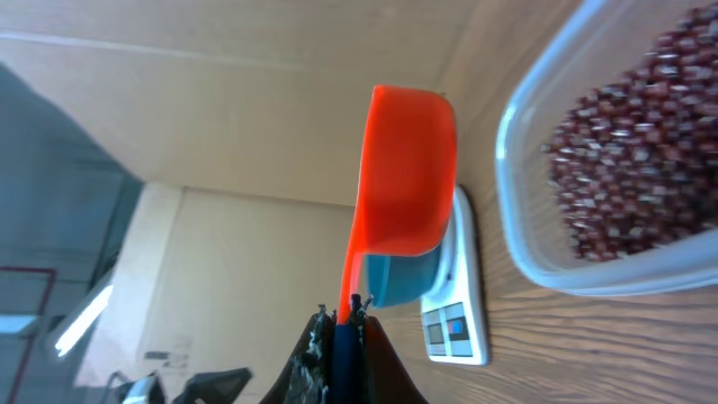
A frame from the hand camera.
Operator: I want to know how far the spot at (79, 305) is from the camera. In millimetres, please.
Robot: It's 2744 millimetres away.
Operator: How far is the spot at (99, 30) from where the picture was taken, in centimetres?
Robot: 53.7 centimetres, roughly.
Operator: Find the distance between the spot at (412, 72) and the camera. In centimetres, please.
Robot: Somewhere near 61.0 centimetres.
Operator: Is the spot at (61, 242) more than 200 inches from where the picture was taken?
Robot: No.
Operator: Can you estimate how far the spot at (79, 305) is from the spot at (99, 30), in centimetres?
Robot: Approximately 299.4 centimetres.
